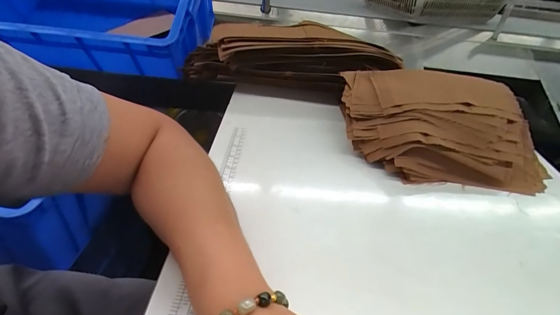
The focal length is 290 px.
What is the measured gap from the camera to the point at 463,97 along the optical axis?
406mm

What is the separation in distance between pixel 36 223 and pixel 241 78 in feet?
1.487

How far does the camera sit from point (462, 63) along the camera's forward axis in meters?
0.926

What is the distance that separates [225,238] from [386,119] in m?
0.292

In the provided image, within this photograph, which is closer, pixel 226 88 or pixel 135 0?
pixel 226 88

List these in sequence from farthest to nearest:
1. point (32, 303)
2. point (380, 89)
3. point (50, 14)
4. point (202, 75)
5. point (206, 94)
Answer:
point (50, 14) → point (206, 94) → point (202, 75) → point (380, 89) → point (32, 303)

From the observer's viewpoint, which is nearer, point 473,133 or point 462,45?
point 473,133

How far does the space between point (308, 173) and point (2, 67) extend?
42.7 cm

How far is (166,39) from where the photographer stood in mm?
529

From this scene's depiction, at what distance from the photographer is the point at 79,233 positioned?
2.072ft

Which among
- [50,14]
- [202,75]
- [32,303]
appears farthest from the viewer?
[50,14]

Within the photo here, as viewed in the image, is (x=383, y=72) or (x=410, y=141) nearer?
(x=410, y=141)

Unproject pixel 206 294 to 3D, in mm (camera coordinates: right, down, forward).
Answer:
(-52, 97, 205)

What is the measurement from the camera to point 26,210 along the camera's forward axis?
0.492m

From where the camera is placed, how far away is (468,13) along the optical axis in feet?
2.972

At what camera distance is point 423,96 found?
16.45 inches

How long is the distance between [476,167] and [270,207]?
374mm

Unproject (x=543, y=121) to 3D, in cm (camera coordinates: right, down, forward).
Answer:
(76.5, -10.5, 83.7)

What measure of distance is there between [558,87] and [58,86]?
3.705ft

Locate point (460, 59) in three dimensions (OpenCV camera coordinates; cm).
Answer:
(57.6, -31.4, 92.1)

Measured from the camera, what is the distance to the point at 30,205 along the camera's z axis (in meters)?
0.494

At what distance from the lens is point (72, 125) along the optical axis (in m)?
0.229

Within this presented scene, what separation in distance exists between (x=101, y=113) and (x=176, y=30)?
0.365 m
